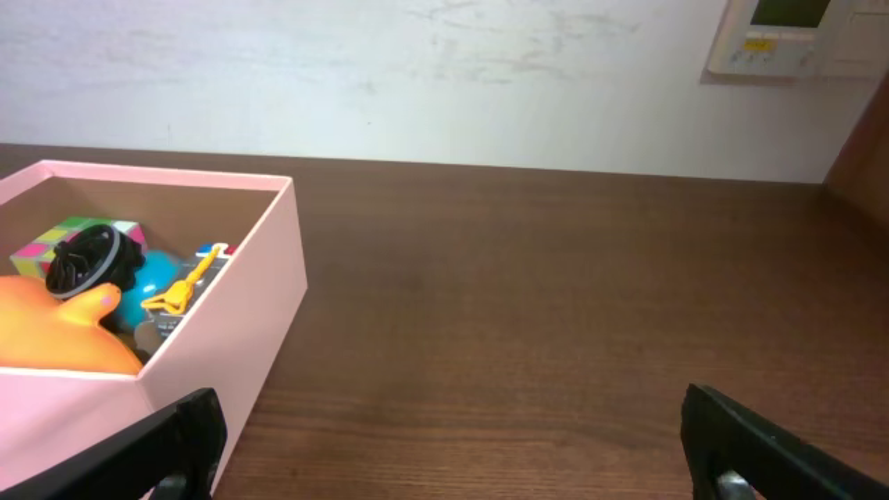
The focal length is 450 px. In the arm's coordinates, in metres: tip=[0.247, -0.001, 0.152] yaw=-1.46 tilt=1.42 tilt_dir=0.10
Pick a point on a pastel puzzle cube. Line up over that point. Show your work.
Pastel puzzle cube: pixel (32, 259)
Spot straight below the gripper: below the image
Error right in the image ~ -0.271 m
Error up in the image ~ 0.187 m
Image right, in the arm's axes = (cos(yaw), sin(yaw)) = (cos(-1.46), sin(-1.46)) = (0.111, -0.994)
Image up, in the arm's axes = (-sin(yaw), cos(yaw)) = (0.994, 0.111)
Move = error right * image right + error up * image up = -0.271 * (0.111, -0.994) + 0.187 * (0.994, 0.111) = (0.156, 0.290) m
Target = tip + move = (0.247, -0.001) + (0.156, 0.290) = (0.403, 0.289) m
Distance to move = sqrt(0.156**2 + 0.290**2) = 0.329 m
Already lined up (within 0.02 m)? 0.329 >= 0.02, so no
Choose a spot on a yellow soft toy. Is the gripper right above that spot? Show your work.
Yellow soft toy: pixel (53, 338)
Spot straight below the gripper: below the image
Error right in the image ~ -0.201 m
Error up in the image ~ 0.111 m
Image right, in the arm's axes = (cos(yaw), sin(yaw)) = (cos(-1.46), sin(-1.46)) = (0.111, -0.994)
Image up, in the arm's axes = (-sin(yaw), cos(yaw)) = (0.994, 0.111)
Move = error right * image right + error up * image up = -0.201 * (0.111, -0.994) + 0.111 * (0.994, 0.111) = (0.088, 0.212) m
Target = tip + move = (0.247, -0.001) + (0.088, 0.212) = (0.335, 0.211) m
Distance to move = sqrt(0.088**2 + 0.212**2) = 0.230 m
Lined up (within 0.02 m)? 0.230 >= 0.02, so no
